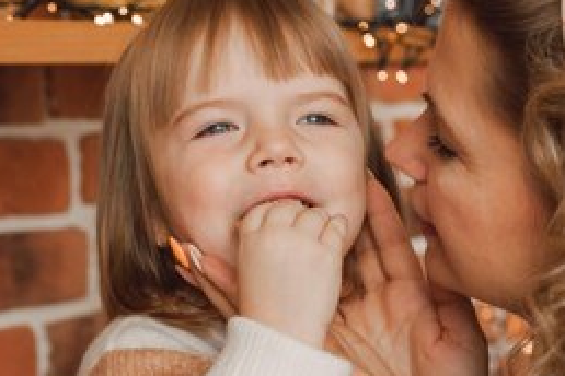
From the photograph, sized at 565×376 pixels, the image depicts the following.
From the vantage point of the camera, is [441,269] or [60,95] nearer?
[441,269]

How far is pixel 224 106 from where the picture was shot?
124 centimetres

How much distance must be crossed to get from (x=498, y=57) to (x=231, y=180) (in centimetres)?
25

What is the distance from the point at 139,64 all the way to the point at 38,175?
13.3 inches

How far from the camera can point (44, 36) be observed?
1.22 meters

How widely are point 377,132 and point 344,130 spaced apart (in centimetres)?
17

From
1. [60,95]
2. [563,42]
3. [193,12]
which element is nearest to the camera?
[563,42]

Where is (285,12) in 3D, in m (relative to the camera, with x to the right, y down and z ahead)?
(0.00, -0.15, 1.28)

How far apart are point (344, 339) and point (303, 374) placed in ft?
0.74

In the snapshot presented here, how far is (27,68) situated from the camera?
61.6 inches

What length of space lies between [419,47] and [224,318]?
1.56 feet

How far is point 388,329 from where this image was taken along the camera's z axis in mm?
1316

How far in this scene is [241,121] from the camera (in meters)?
1.24

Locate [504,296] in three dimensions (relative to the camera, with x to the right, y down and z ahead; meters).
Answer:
(0.18, 0.09, 1.15)

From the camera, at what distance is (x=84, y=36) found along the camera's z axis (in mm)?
1258

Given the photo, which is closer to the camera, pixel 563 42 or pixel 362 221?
pixel 563 42

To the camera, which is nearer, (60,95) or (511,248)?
(511,248)

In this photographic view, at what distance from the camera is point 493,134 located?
110 centimetres

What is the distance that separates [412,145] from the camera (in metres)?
1.19

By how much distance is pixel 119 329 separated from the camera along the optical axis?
1.23 metres

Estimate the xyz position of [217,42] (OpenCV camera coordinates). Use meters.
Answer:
(-0.05, -0.12, 1.25)

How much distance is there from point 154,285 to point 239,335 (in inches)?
9.5

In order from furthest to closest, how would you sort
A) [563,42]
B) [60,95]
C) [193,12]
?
[60,95] → [193,12] → [563,42]
